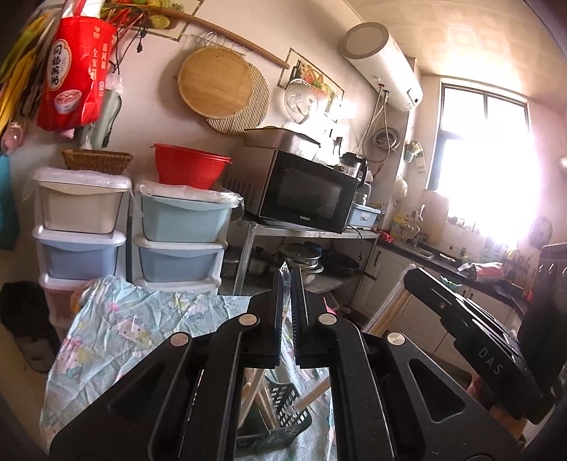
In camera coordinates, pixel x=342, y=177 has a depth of 0.87 m.
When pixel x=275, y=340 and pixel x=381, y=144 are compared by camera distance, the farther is pixel x=381, y=144.
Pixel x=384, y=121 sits 1.61 m from the camera.
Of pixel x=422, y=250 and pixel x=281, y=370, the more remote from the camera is pixel x=422, y=250.
